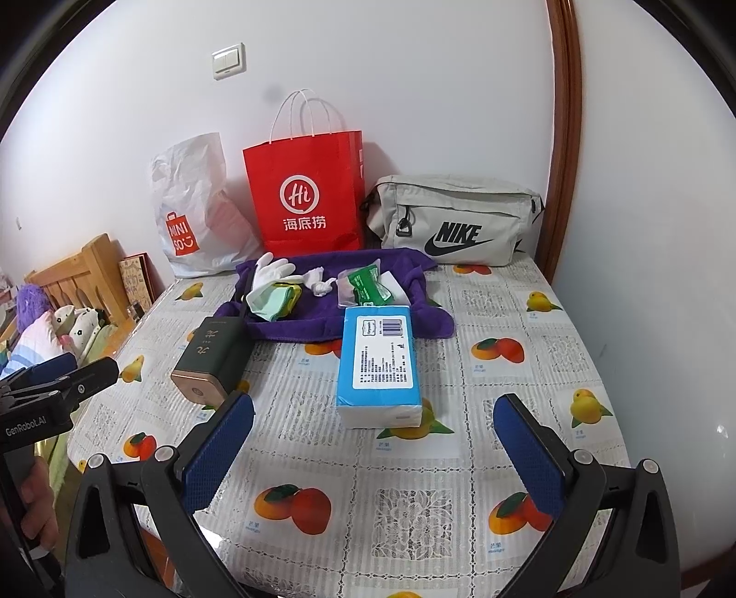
Q: If a sonar at the camera pinged, whose echo would come back last, the blue tissue pack or the green packet at (369, 291)?
Options: the blue tissue pack | the green packet
A: the green packet
Q: Which of the green packet at (369, 291) or the blue tissue pack could a straight wire from the camera reach using the shorter length?
Options: the blue tissue pack | the green packet
A: the blue tissue pack
